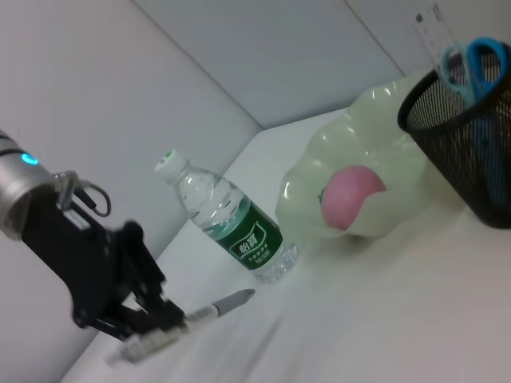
Prompt: Give your best guess for how wide the bottle is.
(A) 57mm
(B) 28mm
(C) 14mm
Response: A

Prompt: Longest visible extent of the bottle?
(A) 180mm
(B) 91mm
(C) 356mm
Response: A

